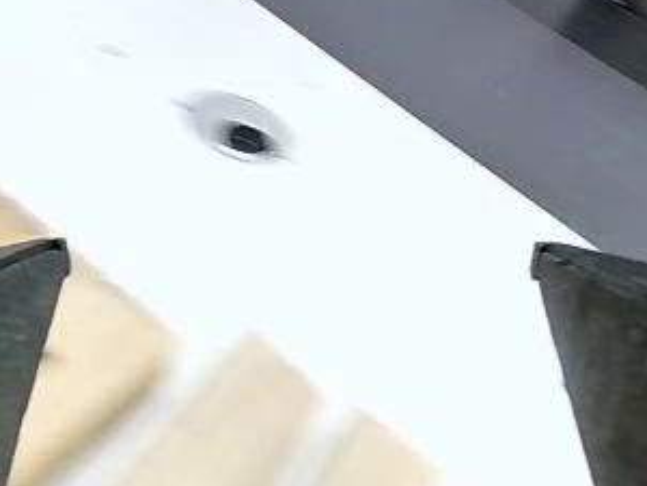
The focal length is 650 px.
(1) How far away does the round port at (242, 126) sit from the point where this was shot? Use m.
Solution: about 0.350 m
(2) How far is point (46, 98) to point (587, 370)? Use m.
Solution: about 0.280 m
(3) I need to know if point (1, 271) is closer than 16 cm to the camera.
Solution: yes
